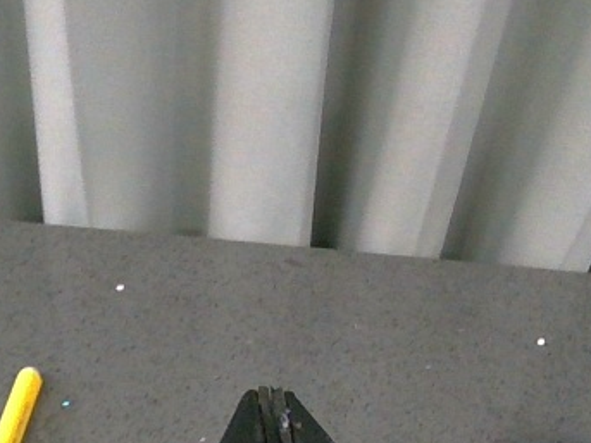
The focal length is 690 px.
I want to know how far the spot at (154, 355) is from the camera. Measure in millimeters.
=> 449 mm
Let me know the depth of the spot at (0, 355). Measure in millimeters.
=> 428 mm
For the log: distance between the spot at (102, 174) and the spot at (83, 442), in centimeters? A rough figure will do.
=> 25 cm
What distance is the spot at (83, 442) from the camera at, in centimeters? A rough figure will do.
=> 38 cm
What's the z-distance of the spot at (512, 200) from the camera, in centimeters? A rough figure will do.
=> 62 cm
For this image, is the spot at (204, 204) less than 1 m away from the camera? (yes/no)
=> Yes
